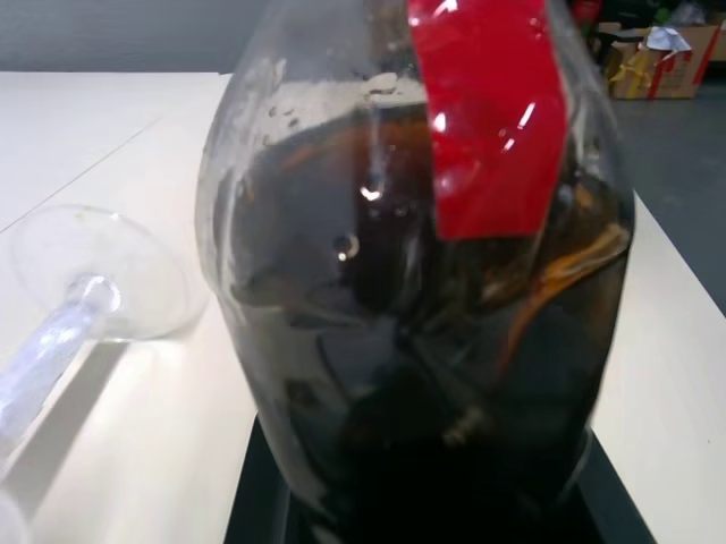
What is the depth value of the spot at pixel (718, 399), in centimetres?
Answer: Approximately 18.0 cm.
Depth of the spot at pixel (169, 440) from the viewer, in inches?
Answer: Approximately 7.0 in.
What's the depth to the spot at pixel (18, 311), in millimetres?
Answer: Approximately 234 mm.
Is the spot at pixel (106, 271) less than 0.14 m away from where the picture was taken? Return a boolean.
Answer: False
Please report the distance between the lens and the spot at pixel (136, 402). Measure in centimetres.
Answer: Approximately 19.1 cm.
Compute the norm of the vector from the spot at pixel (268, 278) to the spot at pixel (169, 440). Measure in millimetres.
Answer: Approximately 109 mm.
